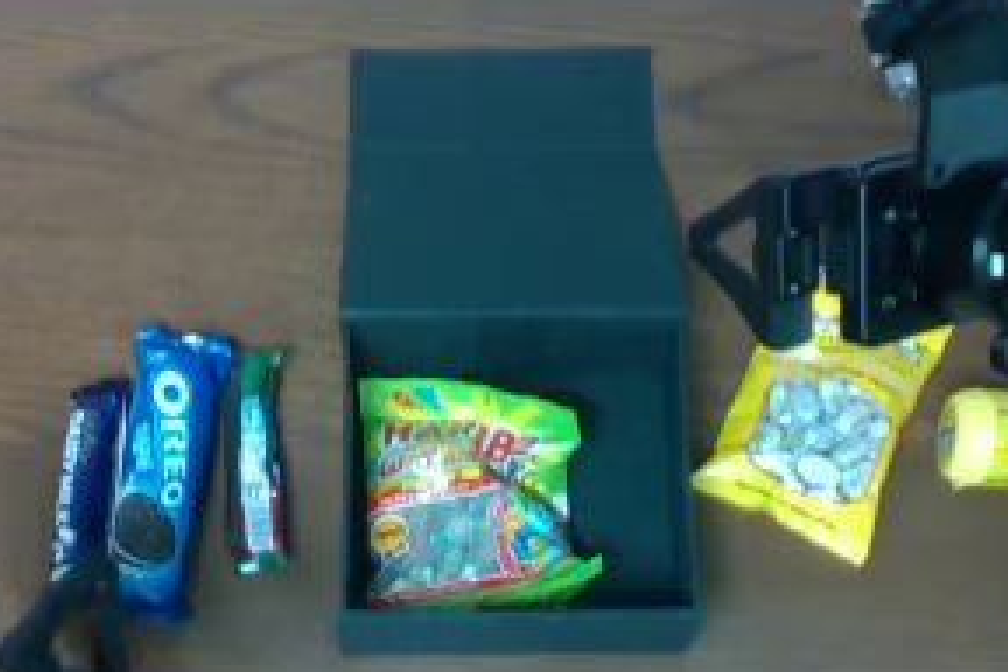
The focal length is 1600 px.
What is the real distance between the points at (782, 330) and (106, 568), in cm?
29.6
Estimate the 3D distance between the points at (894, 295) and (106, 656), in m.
0.347
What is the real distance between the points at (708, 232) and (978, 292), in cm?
11.8
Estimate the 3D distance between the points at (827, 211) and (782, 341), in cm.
5.0
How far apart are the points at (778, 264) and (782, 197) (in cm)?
2.5
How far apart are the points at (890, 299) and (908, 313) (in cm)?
1.2
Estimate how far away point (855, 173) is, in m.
0.574
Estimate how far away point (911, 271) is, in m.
0.591
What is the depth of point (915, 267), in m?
0.589
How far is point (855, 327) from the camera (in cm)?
59.1
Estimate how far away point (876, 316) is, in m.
0.590
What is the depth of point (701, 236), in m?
0.648
